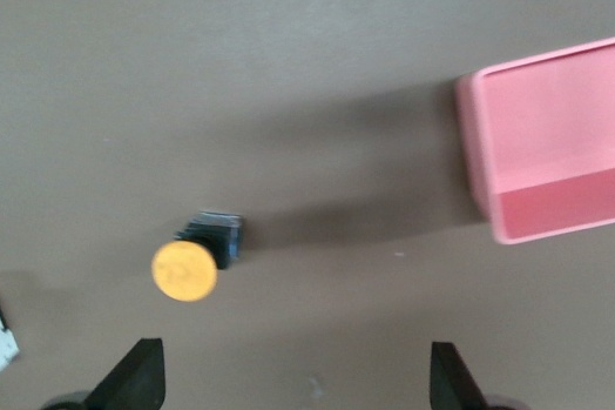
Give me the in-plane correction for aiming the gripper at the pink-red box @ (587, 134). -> 7.9 in to the right and 3.1 in up
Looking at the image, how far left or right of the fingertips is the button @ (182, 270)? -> 3.1 in to the left
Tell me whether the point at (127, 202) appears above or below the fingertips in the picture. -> Above
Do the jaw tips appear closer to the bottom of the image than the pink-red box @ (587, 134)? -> Yes
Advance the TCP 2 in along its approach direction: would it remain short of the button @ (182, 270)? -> Yes
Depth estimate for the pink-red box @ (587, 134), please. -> Approximately 13.1 in
